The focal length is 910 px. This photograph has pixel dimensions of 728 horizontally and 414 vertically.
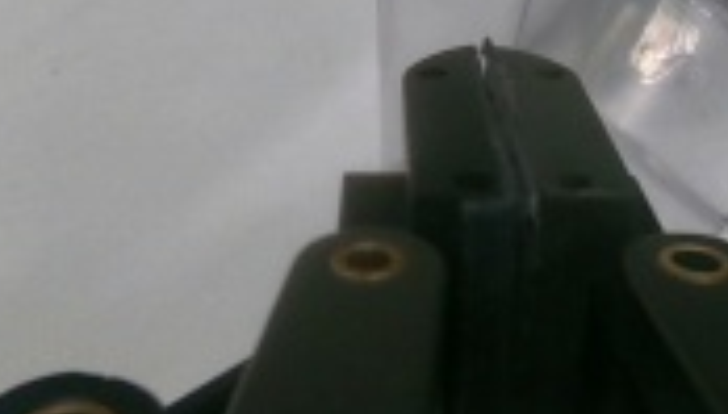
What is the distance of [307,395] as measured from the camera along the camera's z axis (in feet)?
0.22

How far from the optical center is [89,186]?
17.8 centimetres

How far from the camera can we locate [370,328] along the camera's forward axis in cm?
7.3

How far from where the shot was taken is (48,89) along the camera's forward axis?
18.7 cm

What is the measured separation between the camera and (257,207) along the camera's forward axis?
0.17m

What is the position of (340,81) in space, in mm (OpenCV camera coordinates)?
(-4, -26, 186)

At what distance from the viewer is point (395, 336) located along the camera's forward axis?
0.235ft

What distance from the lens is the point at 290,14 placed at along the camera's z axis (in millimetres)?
193

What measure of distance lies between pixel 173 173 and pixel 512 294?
0.10 metres

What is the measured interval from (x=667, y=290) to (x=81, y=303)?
12.0 centimetres

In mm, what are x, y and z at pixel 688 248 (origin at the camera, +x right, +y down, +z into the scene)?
(30, 4, 82)

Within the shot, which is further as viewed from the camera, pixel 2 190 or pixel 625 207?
pixel 2 190

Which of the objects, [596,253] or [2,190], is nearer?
[596,253]

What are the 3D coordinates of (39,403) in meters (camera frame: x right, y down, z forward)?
(-0.024, 0.015, 0.068)

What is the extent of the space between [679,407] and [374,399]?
0.02 meters

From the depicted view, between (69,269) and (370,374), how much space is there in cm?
11.7

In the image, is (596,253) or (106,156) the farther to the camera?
(106,156)

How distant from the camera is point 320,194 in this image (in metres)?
0.18

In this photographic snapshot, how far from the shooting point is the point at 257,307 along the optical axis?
167 millimetres
